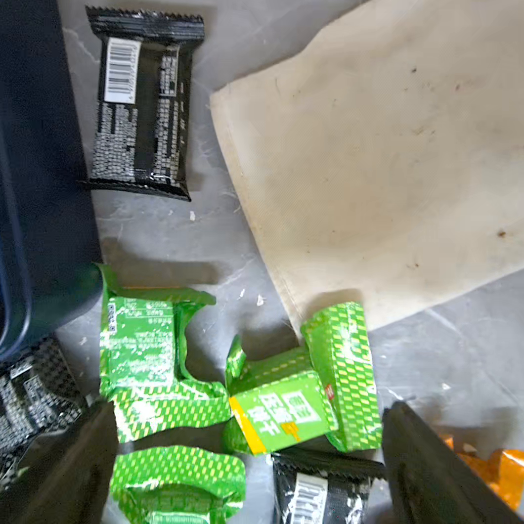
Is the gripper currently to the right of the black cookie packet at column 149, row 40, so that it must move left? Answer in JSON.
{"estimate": true}

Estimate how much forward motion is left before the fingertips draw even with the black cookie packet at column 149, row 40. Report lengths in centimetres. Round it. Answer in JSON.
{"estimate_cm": 12}

